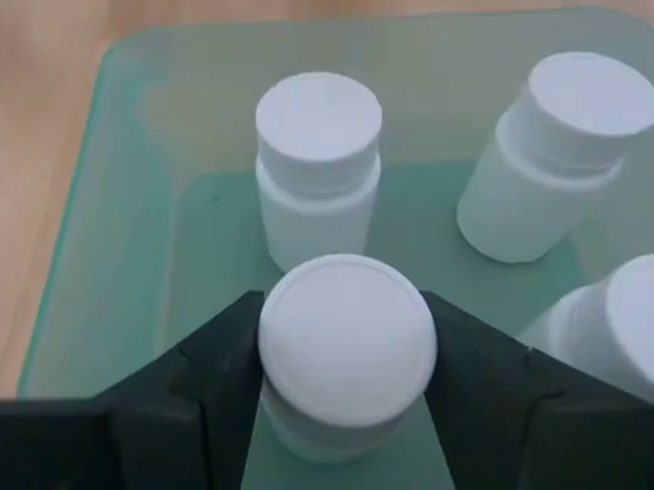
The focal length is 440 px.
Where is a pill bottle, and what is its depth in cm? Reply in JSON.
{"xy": [346, 342], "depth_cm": 8.8}
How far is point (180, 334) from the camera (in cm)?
16.3
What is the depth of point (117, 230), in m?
0.187
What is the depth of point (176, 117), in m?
0.221
